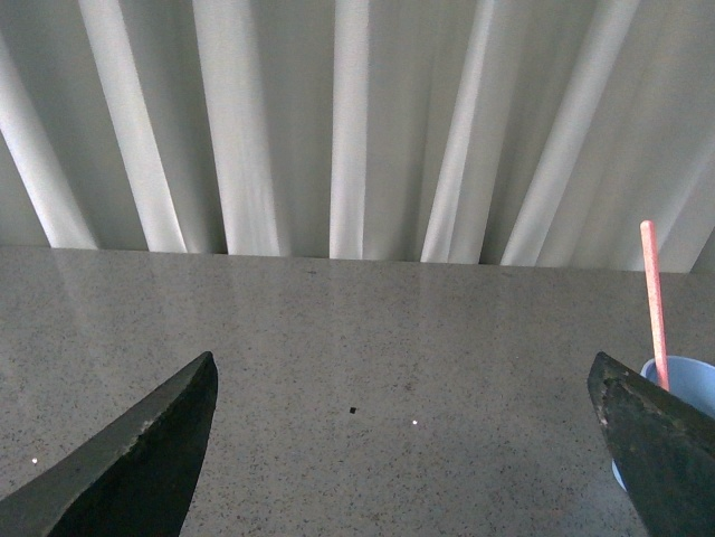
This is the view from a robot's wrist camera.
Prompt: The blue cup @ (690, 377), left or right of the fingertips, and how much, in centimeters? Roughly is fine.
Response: For the blue cup @ (690, 377): 25 centimeters right.

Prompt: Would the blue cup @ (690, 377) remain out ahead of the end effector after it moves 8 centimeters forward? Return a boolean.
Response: True

